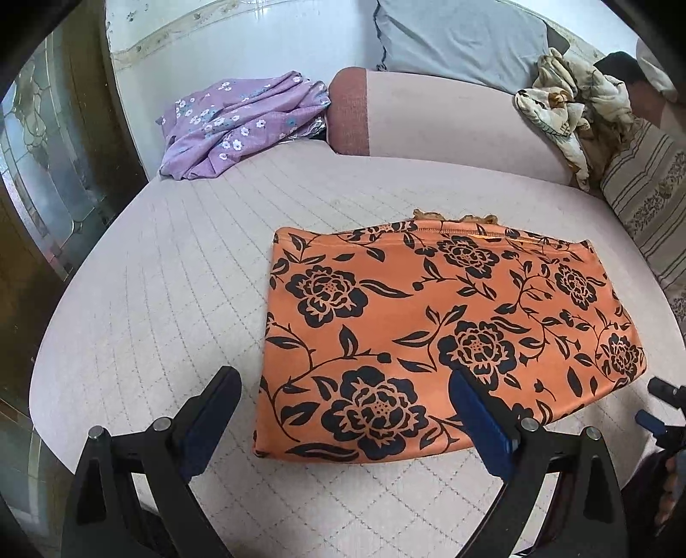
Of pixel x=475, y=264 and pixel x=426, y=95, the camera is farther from pixel x=426, y=95.
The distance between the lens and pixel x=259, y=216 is 39.3 centimetres.
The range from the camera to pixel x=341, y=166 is 49.9 centimetres.
